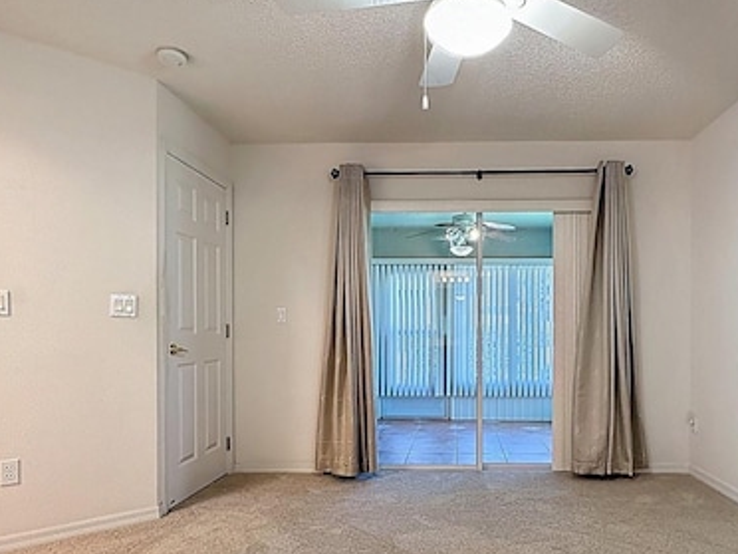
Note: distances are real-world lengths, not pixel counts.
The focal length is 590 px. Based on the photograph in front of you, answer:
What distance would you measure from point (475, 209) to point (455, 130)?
0.58 metres

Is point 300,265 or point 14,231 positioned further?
point 300,265

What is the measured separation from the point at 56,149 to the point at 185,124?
79 cm

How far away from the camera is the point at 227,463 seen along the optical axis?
14.1 ft

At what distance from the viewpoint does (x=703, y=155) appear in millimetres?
3838

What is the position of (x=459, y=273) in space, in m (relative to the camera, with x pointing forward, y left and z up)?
(4.75, -0.75, 0.02)

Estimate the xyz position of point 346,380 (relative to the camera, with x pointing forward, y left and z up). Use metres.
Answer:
(4.11, 0.14, -0.73)

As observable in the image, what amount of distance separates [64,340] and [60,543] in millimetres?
981

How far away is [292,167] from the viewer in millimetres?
4522

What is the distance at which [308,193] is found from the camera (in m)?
4.49

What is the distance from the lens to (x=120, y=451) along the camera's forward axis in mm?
3267

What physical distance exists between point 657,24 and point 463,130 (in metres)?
1.60

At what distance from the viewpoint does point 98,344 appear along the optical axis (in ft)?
10.7

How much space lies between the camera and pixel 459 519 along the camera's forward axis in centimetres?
306

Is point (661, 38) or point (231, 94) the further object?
point (231, 94)

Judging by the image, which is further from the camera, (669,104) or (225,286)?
(225,286)

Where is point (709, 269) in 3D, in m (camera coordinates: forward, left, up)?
(3.67, -2.27, 0.06)

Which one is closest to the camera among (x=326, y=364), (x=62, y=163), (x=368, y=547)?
(x=368, y=547)

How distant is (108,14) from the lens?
2873mm

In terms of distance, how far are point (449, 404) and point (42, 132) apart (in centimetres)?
332

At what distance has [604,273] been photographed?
3.96 meters

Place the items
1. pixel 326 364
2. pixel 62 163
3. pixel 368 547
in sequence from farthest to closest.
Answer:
pixel 326 364 > pixel 62 163 > pixel 368 547

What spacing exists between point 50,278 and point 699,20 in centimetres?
325
